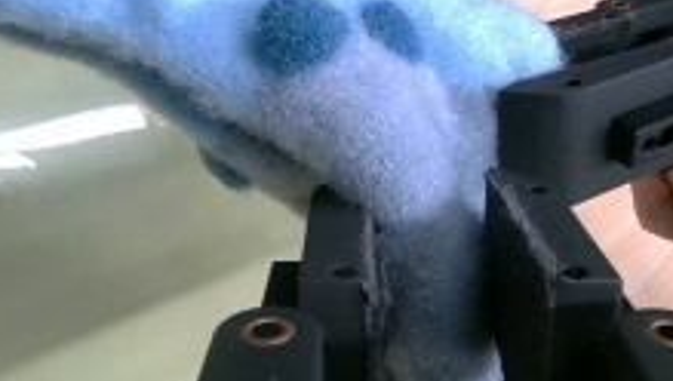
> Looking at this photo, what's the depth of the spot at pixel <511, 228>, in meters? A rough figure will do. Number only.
0.09
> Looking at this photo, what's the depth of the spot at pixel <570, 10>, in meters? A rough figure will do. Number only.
0.46
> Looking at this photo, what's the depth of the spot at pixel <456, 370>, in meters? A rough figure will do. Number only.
0.10
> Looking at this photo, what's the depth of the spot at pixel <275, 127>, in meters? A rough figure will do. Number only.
0.10
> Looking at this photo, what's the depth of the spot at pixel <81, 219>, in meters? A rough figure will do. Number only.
0.21
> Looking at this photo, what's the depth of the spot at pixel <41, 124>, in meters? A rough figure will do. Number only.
0.21
